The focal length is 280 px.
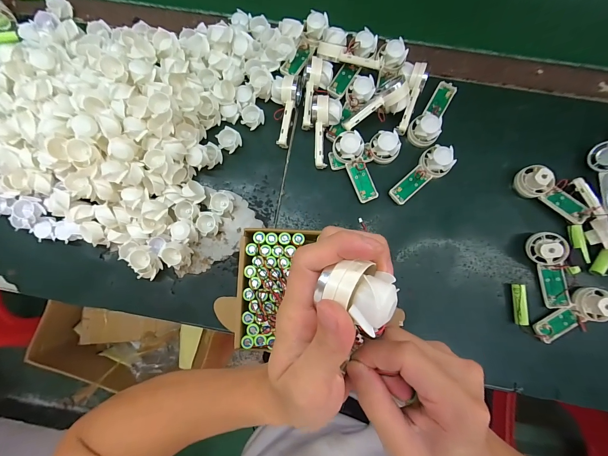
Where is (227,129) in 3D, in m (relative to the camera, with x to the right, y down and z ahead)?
(-0.101, -0.130, 0.374)

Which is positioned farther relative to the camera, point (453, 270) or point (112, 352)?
point (112, 352)

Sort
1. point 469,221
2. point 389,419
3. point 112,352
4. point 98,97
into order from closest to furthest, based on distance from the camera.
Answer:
point 389,419 → point 98,97 → point 469,221 → point 112,352

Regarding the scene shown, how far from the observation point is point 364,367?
0.586 feet

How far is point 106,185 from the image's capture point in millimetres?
332

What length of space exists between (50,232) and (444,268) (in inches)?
20.30

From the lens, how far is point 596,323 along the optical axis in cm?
33.6

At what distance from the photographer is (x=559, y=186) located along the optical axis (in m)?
0.346

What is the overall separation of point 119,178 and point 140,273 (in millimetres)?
119

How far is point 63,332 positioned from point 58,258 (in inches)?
21.60

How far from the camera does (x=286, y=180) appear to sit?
1.258 ft

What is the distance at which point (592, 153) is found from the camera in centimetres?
36.2

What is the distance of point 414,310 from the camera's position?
362 millimetres

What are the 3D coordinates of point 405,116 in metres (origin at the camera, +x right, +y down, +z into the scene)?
(0.131, -0.145, 0.365)

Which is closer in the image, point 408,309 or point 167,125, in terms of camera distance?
point 167,125

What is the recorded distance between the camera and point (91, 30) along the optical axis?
0.393 m

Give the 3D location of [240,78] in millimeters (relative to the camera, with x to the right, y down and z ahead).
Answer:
(-86, -202, 378)

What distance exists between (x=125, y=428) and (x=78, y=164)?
0.903ft

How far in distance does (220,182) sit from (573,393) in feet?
1.692

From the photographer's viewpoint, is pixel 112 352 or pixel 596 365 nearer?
pixel 596 365

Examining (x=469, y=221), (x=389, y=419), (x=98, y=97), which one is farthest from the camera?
(x=469, y=221)

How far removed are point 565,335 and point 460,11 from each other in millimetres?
719

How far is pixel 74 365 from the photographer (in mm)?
769
